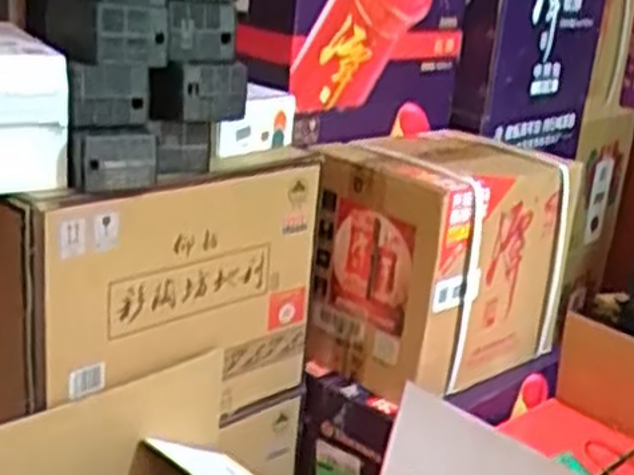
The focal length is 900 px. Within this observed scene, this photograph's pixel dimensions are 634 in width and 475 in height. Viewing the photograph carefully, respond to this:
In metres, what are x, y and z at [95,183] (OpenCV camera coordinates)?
(-0.203, -0.050, 0.836)

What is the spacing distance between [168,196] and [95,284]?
11.7 centimetres

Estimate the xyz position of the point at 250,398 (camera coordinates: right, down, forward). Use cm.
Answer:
(-8.2, 19.8, 111.3)

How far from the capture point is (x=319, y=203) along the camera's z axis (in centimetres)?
109.2

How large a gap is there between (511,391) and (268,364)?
33.5cm

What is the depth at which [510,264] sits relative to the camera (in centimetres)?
116.2

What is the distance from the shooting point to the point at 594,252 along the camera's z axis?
1.853 metres

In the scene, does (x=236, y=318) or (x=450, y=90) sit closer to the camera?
(x=236, y=318)

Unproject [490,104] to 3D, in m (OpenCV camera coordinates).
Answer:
(0.260, -0.199, 1.344)

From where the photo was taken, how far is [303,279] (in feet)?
3.593

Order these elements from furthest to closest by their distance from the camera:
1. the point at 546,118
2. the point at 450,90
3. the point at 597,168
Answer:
the point at 597,168 → the point at 546,118 → the point at 450,90

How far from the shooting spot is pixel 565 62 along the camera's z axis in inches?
55.90

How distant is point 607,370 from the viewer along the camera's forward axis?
118.2 centimetres

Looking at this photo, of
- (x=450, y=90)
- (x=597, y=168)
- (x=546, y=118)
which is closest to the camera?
(x=450, y=90)

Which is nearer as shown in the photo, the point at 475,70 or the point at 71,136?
the point at 71,136

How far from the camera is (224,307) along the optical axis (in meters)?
1.045

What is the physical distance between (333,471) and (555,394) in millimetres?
329

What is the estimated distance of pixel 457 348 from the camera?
1129 millimetres

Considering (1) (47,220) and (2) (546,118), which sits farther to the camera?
(2) (546,118)

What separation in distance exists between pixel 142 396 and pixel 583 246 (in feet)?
3.772

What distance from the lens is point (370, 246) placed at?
1124mm

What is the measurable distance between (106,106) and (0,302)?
0.236 metres

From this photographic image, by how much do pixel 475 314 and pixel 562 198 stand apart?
0.204 metres
